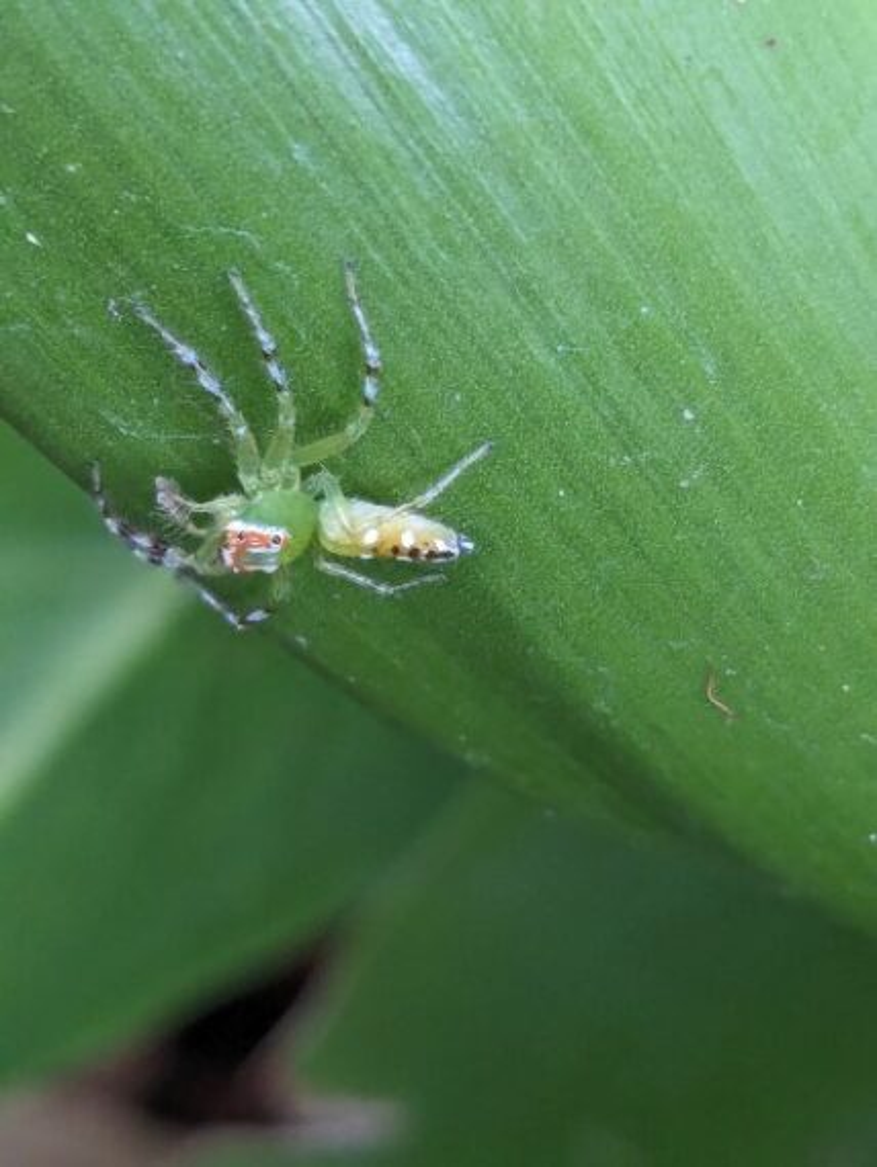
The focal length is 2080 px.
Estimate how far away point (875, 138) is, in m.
0.072
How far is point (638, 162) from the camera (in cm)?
7.2
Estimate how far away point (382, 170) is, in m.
0.071
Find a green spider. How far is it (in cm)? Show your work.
Location: (287, 494)
Endpoints: (95, 469), (472, 543)
Apparent span = √((472 − 95)² + (543 − 469)²) = 384 px
Physical span ≈ 1.6 cm
Depth = focal length × physical span / apparent span = 2080 × 1.6 / 384 = 8.7 cm
